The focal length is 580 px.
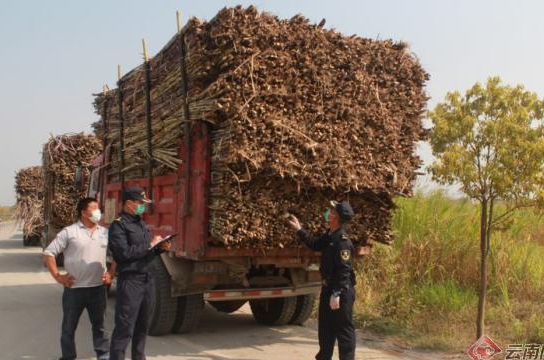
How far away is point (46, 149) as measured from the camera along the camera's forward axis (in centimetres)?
1640

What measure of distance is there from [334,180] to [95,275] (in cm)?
258

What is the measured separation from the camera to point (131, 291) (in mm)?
5174

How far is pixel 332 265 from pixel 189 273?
6.01 feet

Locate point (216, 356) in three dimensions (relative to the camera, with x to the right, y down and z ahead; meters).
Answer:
(-0.59, 1.88, 6.21)

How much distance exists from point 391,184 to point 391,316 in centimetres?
258

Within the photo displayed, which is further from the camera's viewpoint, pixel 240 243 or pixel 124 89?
pixel 124 89

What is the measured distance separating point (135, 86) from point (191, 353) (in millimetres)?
3772

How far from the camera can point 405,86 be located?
23.0 feet

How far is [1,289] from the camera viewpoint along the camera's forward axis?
36.7ft

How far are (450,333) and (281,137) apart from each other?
3313 millimetres

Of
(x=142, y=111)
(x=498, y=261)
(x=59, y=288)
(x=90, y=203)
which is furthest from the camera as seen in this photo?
(x=59, y=288)

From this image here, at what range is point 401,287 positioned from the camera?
29.3 feet

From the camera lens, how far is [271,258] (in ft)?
21.2

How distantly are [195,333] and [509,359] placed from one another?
3.70 metres

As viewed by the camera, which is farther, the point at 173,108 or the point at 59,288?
the point at 59,288

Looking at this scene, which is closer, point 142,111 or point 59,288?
point 142,111

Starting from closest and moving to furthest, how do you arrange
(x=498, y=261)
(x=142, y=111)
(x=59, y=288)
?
(x=142, y=111) → (x=498, y=261) → (x=59, y=288)

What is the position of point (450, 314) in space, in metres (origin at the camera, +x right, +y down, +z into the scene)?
(2.39, 1.80, 7.73)

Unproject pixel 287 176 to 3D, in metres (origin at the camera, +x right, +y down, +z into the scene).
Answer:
(0.16, -0.04, 5.96)

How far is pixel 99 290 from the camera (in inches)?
228

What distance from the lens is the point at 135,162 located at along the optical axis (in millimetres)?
8050

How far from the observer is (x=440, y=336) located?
698 cm
